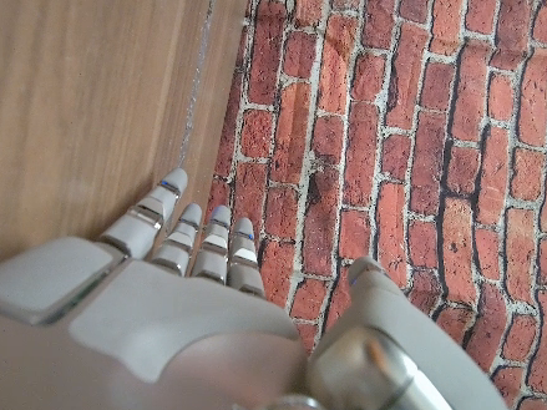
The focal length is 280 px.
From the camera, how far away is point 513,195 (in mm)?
595

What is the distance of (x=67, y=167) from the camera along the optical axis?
9.7 centimetres

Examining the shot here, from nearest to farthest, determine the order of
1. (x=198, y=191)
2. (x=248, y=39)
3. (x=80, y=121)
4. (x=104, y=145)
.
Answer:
(x=80, y=121) < (x=104, y=145) < (x=198, y=191) < (x=248, y=39)

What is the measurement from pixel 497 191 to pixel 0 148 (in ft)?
2.392

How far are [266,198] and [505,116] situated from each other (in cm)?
49.7

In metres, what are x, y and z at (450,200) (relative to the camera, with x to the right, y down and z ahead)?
(0.338, -0.008, 0.575)

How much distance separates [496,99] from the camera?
0.596 meters

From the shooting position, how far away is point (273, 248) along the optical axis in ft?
1.659

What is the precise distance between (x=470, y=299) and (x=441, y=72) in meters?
0.402

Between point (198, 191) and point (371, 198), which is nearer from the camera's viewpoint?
point (198, 191)

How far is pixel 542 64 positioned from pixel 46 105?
824 millimetres

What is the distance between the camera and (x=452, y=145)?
581 mm

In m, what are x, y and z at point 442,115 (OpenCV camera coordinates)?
(0.325, -0.161, 0.580)

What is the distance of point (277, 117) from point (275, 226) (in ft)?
0.619

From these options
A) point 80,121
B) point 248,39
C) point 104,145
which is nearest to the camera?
point 80,121

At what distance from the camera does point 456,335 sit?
0.558 meters

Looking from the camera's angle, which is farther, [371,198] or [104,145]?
[371,198]

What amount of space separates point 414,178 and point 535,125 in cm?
26.6

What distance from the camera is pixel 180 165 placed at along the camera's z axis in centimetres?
25.5

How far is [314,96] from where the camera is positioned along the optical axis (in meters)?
0.538

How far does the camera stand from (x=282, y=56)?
1.760 feet

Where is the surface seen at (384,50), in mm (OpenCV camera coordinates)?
(208, -273, 562)

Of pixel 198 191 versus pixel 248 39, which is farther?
pixel 248 39
